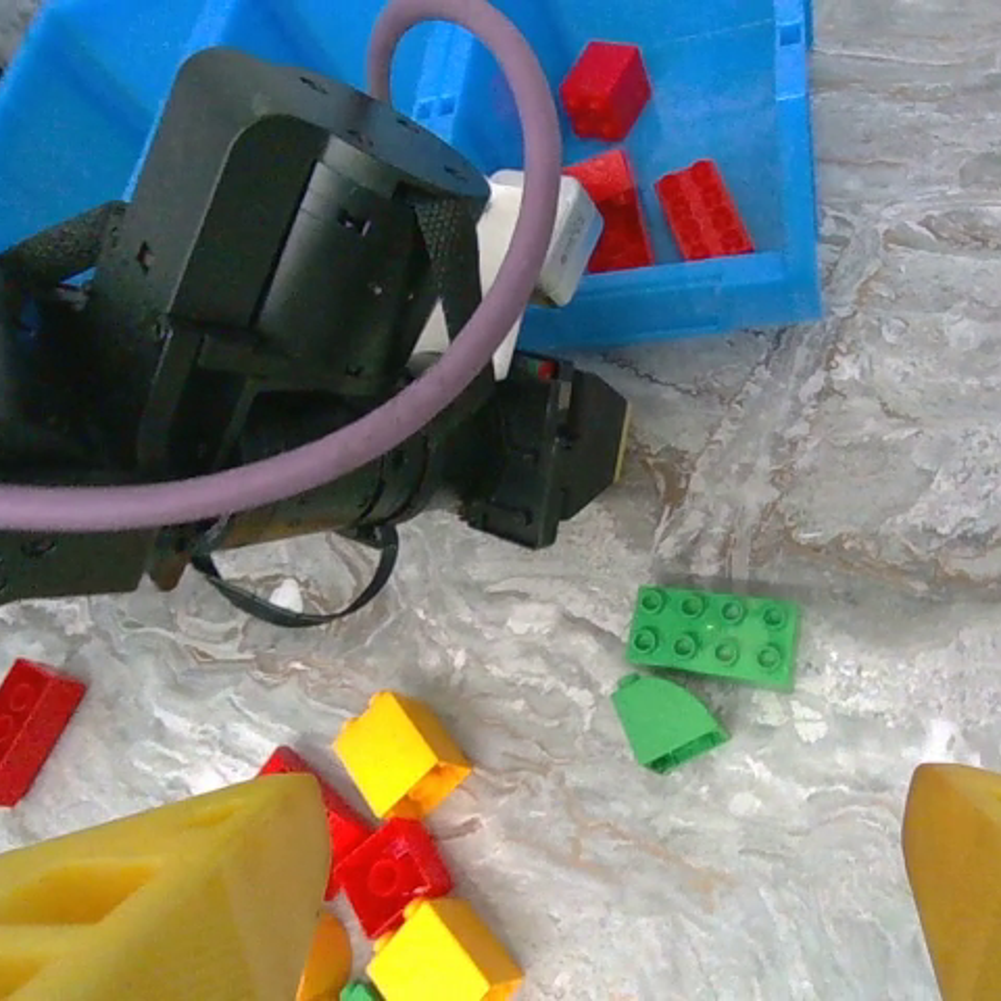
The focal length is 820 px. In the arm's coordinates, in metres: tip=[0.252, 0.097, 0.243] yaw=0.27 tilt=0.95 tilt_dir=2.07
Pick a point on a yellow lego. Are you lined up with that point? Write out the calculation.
Yellow lego: pixel (399, 751)
Going straight down, the gripper lands at: (807, 878)
Gap right in the image ≈ -0.148 m
Gap up in the image ≈ 0.048 m
Image right, in the arm's axes = (cos(yaw), sin(yaw)) = (cos(0.27), sin(0.27)) = (0.964, 0.267)
Image up, in the arm's axes = (-sin(yaw), cos(yaw)) = (-0.267, 0.964)
Move = gap right · image right + gap up · image up = -0.148 · (0.964, 0.267) + 0.048 · (-0.267, 0.964) = (-0.155, 0.007) m
Target = tip + move = (0.252, 0.097) + (-0.155, 0.007) = (0.097, 0.104) m
Length of the move = √((-0.155)² + 0.007²) = 0.155 m
Lined up (within 0.02 m)? 0.155 ≥ 0.02, so no
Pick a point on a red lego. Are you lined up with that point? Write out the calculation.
Red lego: pixel (13, 739)
Going straight down, the gripper lands at: (807, 878)
Gap right in the image ≈ -0.366 m
Gap up in the image ≈ 0.068 m
Image right, in the arm's axes = (cos(yaw), sin(yaw)) = (cos(0.27), sin(0.27)) = (0.964, 0.267)
Image up, in the arm's axes = (-sin(yaw), cos(yaw)) = (-0.267, 0.964)
Move = gap right · image right + gap up · image up = -0.366 · (0.964, 0.267) + 0.068 · (-0.267, 0.964) = (-0.371, -0.032) m
Target = tip + move = (0.252, 0.097) + (-0.371, -0.032) = (-0.119, 0.065) m
Length of the move = √((-0.371)² + (-0.032)²) = 0.372 m
Lined up (within 0.02 m)? 0.372 ≥ 0.02, so no
